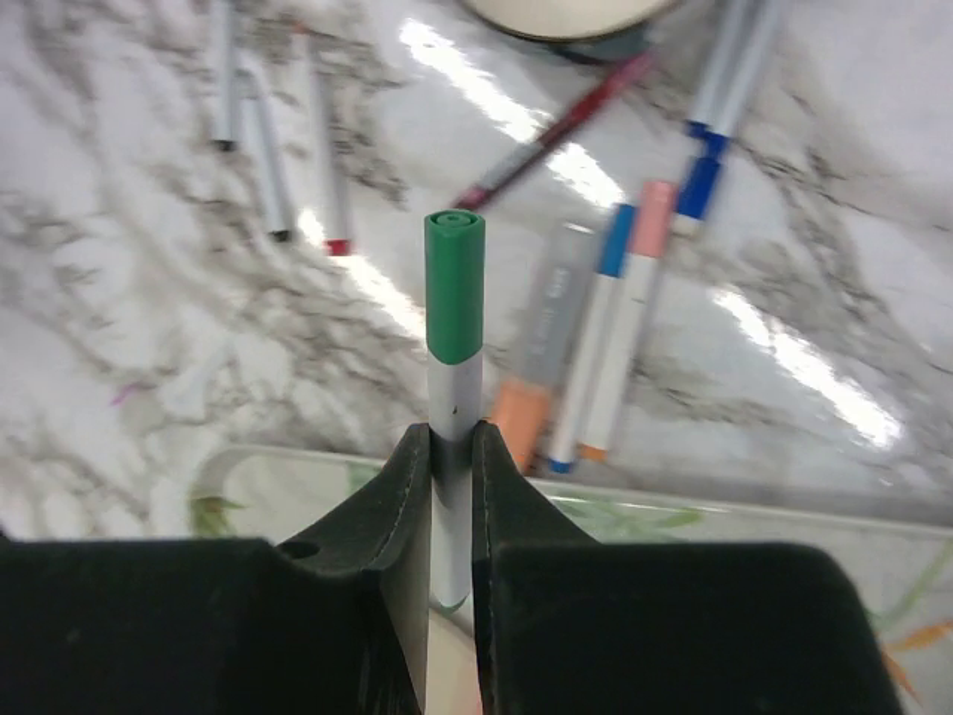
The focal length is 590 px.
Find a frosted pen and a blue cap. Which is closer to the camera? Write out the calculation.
Frosted pen: at (454, 234), depth ~ 11.2 cm
Blue cap: at (617, 237), depth ~ 24.4 cm
Compare the depths: 11.2 < 24.4
Closer: frosted pen
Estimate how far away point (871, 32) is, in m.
0.214
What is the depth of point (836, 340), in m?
0.233
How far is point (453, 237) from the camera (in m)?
0.112
